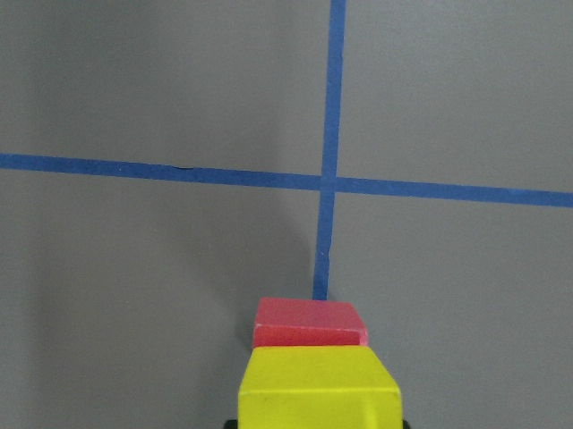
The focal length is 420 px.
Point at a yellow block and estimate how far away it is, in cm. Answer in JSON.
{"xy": [319, 390], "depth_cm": 14.6}
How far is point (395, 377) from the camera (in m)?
0.282
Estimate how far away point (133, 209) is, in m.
0.273
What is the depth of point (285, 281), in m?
0.277
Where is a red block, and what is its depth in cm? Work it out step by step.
Position in the image: (309, 323)
Edge pixels: (255, 322), (362, 321)
Size in the image = sqrt((362 - 255)^2 + (322 - 321)^2) = 107 px
Actual size: about 5.4 cm
Depth = focal length * actual size / size in the image = 420 * 5.4 / 107 = 21.2 cm
